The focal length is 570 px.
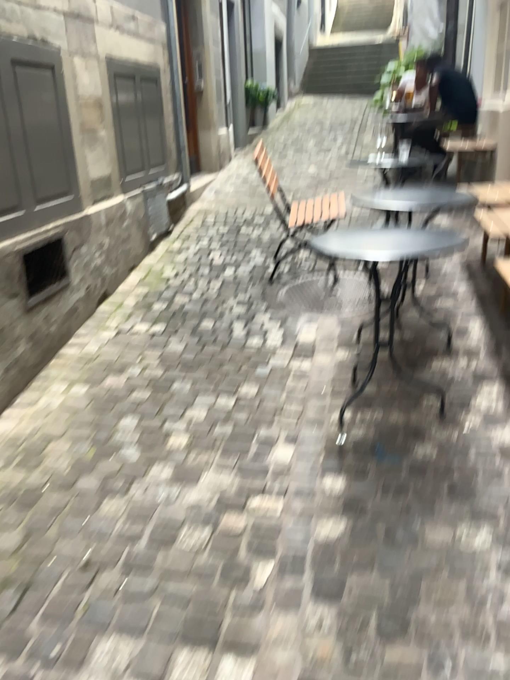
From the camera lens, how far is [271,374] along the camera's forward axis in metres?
2.89

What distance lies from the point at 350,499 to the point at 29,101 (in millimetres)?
2323

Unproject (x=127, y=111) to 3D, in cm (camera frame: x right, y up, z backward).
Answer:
(-90, 157, -405)

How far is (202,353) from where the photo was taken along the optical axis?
10.1ft

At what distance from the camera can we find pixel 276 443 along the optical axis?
93.6 inches

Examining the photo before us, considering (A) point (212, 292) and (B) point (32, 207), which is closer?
(B) point (32, 207)

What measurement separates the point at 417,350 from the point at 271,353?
0.77 m

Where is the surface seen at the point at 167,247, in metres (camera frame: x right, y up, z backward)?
(-0.71, 0.71, -4.70)

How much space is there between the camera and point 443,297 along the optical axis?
3.55 meters

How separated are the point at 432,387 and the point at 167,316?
1.65 meters

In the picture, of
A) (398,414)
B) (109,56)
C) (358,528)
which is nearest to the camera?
(358,528)

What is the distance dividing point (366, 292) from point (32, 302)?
7.15 ft

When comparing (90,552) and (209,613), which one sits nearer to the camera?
(209,613)

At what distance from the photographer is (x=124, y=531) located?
193 cm

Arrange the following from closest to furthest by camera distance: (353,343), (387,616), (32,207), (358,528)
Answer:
(387,616) → (358,528) → (32,207) → (353,343)

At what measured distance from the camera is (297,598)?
1.70m

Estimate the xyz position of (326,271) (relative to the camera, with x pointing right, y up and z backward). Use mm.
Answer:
(540, 457, -4223)

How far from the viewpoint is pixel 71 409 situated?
8.50 ft

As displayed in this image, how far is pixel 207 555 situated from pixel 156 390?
3.46 feet

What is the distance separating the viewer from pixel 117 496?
209 centimetres

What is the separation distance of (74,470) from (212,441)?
1.84 feet

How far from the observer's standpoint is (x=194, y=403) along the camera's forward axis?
8.69ft
